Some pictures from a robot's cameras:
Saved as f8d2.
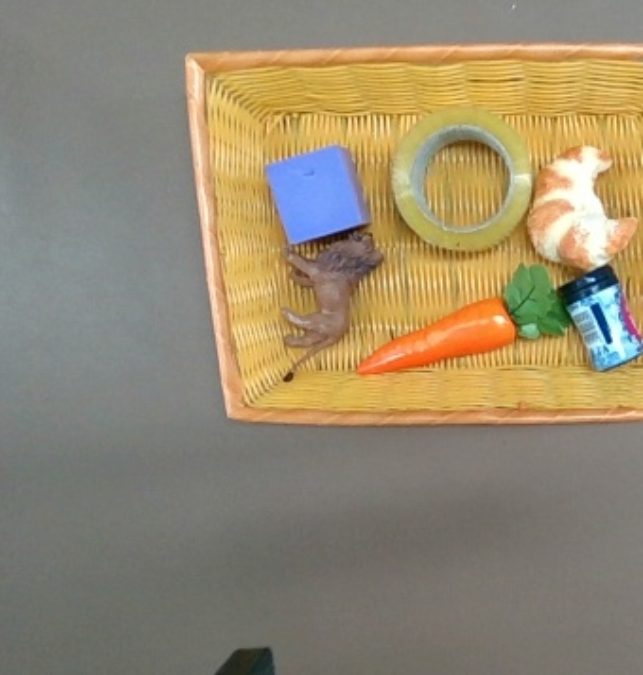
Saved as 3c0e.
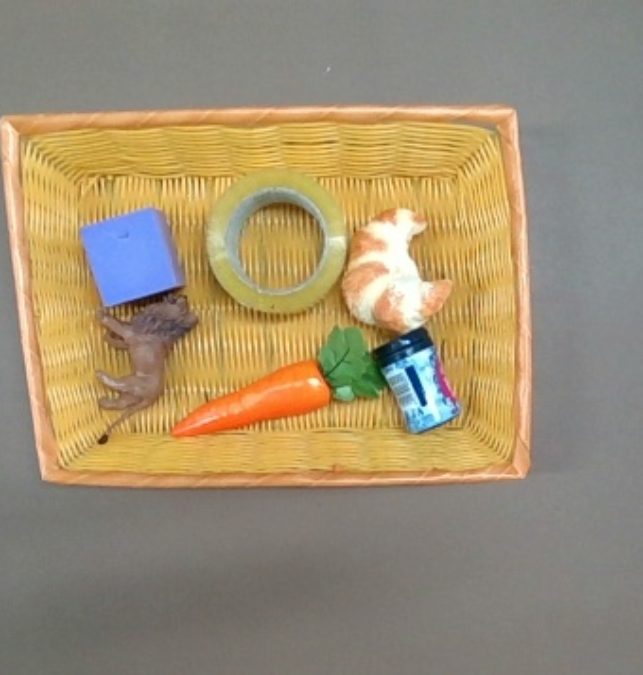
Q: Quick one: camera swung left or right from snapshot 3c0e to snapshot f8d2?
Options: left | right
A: left
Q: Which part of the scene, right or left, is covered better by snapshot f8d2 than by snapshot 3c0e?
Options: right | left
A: left
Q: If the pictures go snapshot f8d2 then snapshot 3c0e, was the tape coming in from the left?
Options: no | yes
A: no
